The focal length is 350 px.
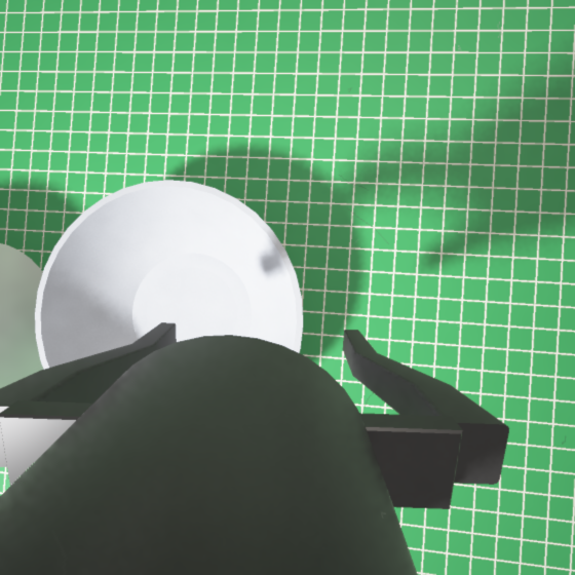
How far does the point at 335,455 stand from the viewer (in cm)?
4.3

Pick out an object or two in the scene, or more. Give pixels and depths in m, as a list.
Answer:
- bowl (164,273): 0.207 m

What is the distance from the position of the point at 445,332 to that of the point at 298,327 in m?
0.088

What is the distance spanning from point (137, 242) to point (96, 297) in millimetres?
38

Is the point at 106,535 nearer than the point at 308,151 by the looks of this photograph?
Yes

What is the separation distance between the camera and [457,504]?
192 mm

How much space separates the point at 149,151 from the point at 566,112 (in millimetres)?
237

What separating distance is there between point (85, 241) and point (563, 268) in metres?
0.254

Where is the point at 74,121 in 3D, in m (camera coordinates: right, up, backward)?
(-0.132, 0.103, -0.219)

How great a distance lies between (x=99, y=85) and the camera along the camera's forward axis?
218 millimetres

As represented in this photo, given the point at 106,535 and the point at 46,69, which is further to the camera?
the point at 46,69

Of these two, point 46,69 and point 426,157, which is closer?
point 426,157

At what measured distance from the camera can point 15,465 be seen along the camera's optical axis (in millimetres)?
73

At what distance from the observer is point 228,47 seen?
210 millimetres

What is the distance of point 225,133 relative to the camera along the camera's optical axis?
209mm

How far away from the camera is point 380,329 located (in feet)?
0.650

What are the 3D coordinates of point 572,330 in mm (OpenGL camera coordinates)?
(153, -23, -188)

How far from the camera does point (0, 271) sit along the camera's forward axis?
18.8 cm
